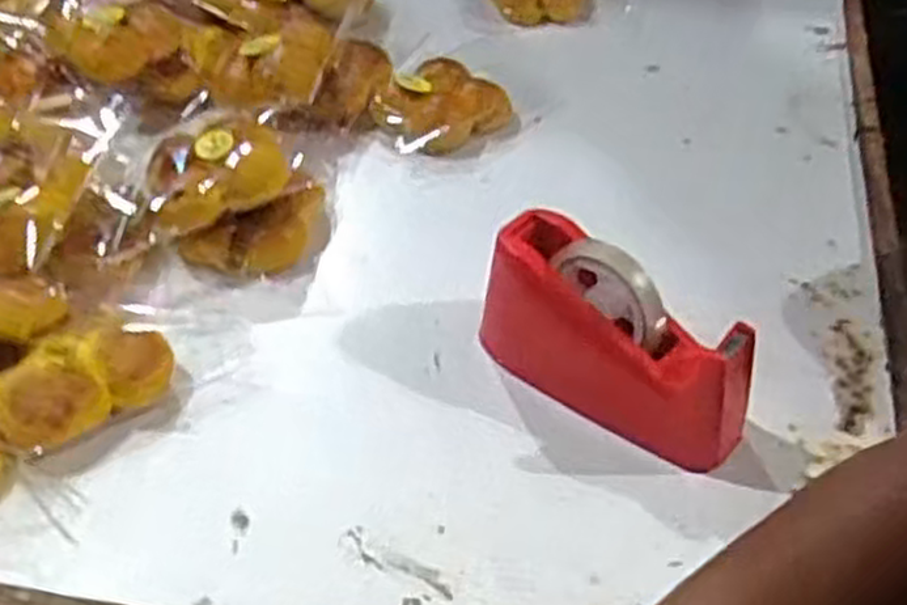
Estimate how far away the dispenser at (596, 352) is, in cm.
68.0
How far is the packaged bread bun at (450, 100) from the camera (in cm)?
93.2
